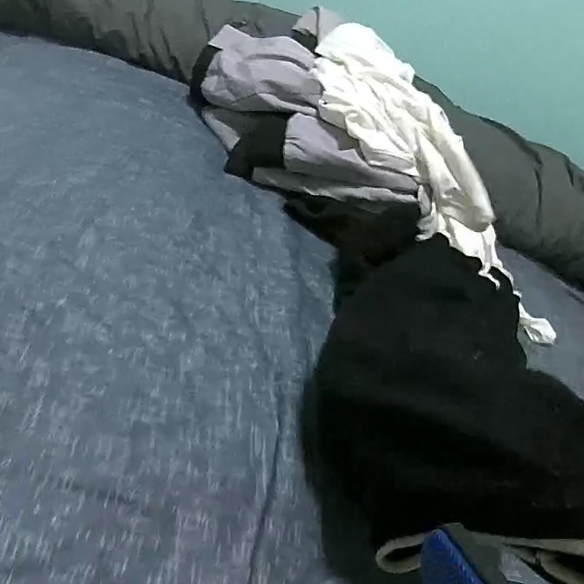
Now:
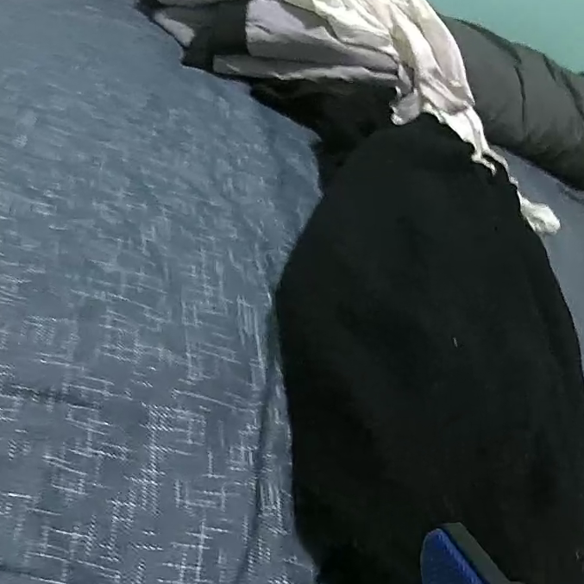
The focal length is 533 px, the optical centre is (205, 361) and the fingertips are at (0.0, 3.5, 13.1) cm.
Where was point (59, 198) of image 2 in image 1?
[113, 322]
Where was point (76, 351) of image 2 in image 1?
[127, 464]
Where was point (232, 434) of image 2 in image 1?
[236, 535]
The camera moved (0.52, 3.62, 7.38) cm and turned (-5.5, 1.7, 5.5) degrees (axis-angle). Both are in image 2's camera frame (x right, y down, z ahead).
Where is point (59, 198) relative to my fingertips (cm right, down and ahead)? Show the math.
Same point in image 1: (113, 322)
Lens distortion: too large to triangulate
Depth by eye: about 26.9 cm
Right of the camera: about -7.9 cm
Down from the camera: about -8.7 cm
Offset = (right, down, depth) - fingertips = (-7.9, -8.7, 26.9) - (0.0, 3.5, 13.1) = (-7.9, -12.2, 13.8) cm
Between the fingers? no
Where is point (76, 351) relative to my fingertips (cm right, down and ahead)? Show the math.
Same point in image 1: (127, 464)
Lens distortion: small
With the camera's turn undone = (127, 464) rotated by (5.5, -1.7, -5.5) degrees = (120, 420)
Parallax in y = 420 - 351 = 69 px
Pixels from centre = 420 - 361 = 59 px
Depth = (focal length * move down - pixels from centre * move ahead) / parallax = (533 * 3.62 - 59 * 7.38) / 69 = (1929.46 - 435.42) / 69 = 1494.04 / 69 = 21.7 cm
Right of the camera = (x - centre x) * depth / focal length = (76 - 205) * 21.7 / 533 = -5.3 cm
Down from the camera = (y - centre y) * depth / focal length = (351 - 361) * 21.7 / 533 = -0.4 cm
Offset = (right, down, depth) - fingertips = (-5.3, -0.4, 21.7) - (0.0, 3.5, 13.1) = (-5.3, -3.9, 8.6) cm
Between the fingers? no
